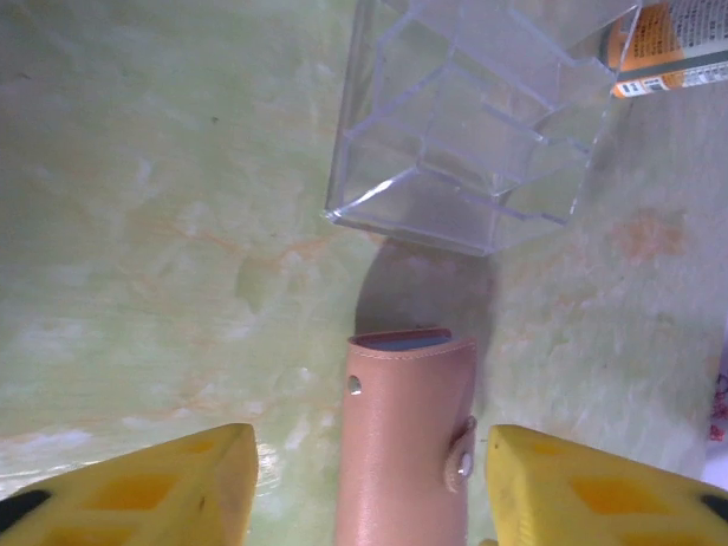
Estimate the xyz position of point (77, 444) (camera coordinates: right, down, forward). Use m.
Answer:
(-0.085, 0.051, 0.136)

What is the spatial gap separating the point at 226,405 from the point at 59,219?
0.265ft

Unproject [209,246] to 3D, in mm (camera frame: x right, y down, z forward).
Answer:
(-52, -9, 156)

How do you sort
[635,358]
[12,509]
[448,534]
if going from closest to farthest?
[12,509], [448,534], [635,358]

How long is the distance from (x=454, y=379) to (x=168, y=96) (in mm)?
150

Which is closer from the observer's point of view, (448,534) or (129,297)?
(129,297)

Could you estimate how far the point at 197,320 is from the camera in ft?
0.51

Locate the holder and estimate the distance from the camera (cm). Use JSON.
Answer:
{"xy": [408, 446], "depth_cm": 18.0}

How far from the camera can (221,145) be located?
0.15m

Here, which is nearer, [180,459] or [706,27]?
[180,459]

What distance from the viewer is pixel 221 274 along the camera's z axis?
15.9cm

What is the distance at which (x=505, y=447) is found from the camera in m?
0.08

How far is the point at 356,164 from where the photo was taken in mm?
190

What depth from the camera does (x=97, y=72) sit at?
0.428ft

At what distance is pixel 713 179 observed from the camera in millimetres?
494

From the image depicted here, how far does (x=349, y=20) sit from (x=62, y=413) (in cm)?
16.9

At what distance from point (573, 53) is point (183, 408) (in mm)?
297

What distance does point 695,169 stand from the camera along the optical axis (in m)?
0.45
